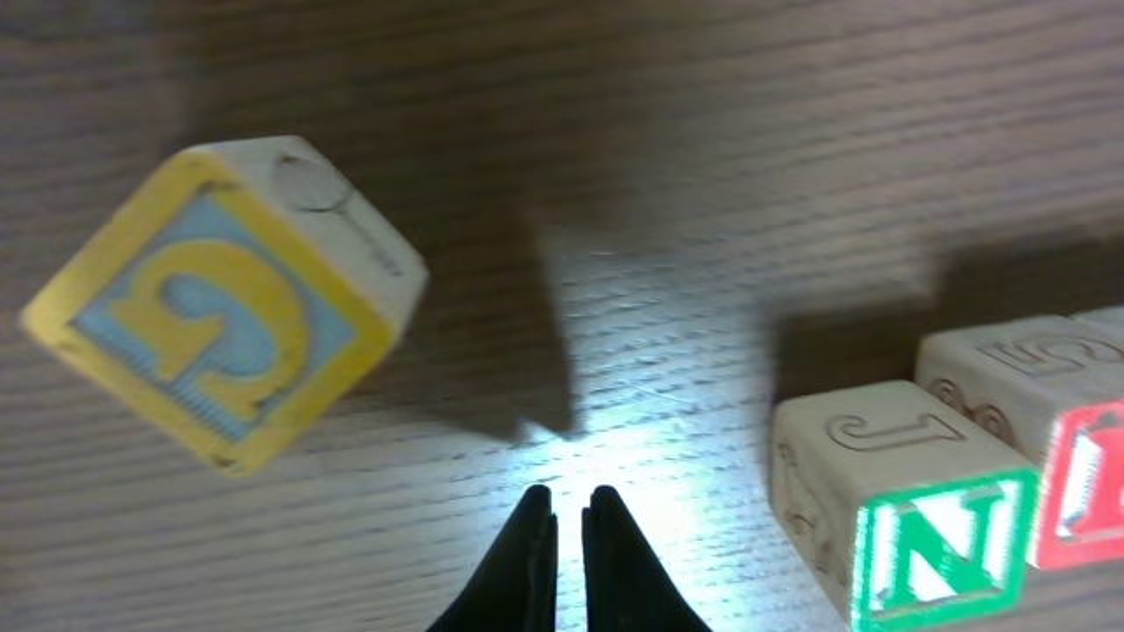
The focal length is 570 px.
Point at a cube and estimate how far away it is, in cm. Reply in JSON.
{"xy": [229, 306], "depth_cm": 6.4}
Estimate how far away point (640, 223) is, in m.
0.097
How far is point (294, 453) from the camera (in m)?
0.104
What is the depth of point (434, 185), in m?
0.091
